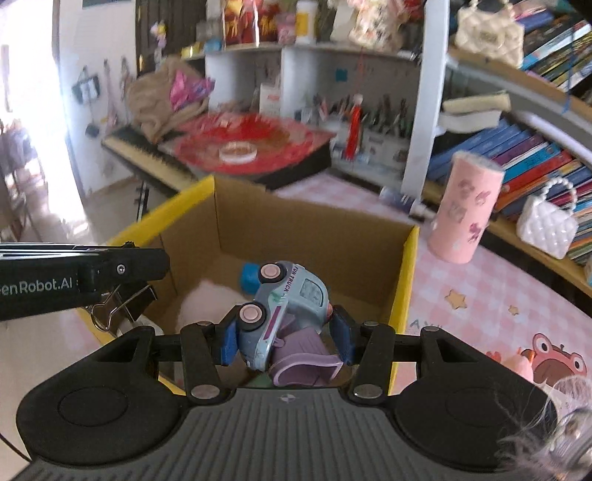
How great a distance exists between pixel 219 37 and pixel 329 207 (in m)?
0.922

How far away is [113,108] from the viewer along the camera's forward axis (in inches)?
70.70

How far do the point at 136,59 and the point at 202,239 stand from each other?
2.391 metres

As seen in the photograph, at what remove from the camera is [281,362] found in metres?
0.106

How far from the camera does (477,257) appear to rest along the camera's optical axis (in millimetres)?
392

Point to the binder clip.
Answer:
(130, 305)

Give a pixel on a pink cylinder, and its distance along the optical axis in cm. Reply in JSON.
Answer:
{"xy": [464, 207], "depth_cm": 33.0}

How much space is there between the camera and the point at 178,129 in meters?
0.757

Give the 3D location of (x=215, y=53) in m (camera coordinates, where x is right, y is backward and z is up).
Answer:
(-0.255, -0.812, 0.702)

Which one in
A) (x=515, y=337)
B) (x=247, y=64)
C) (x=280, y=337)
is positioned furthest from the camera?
(x=247, y=64)

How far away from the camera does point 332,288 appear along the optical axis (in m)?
0.323

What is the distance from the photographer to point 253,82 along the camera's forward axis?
1002 mm

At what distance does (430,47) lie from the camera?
0.331 m

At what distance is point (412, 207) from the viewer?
0.475 m

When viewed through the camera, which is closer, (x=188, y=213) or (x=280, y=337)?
(x=280, y=337)

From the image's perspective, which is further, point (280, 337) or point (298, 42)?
point (298, 42)

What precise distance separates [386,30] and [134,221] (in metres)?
1.918

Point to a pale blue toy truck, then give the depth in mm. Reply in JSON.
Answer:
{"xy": [287, 300], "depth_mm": 121}

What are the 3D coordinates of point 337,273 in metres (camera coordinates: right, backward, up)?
(0.059, -0.305, -0.032)

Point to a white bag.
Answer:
(548,226)

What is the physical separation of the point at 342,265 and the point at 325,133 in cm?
42.9

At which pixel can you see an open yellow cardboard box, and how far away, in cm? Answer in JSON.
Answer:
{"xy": [405, 273], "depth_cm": 20.1}
